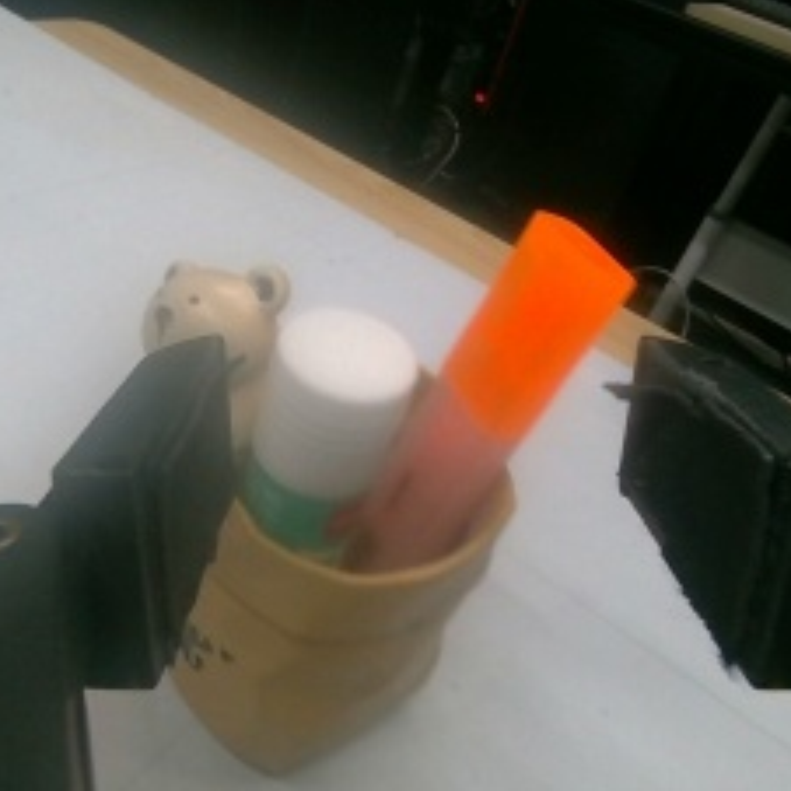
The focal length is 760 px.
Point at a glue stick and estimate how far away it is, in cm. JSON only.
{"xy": [558, 292], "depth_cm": 14.0}
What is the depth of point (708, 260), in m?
1.559
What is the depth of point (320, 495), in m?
0.139
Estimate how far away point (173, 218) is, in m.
0.374
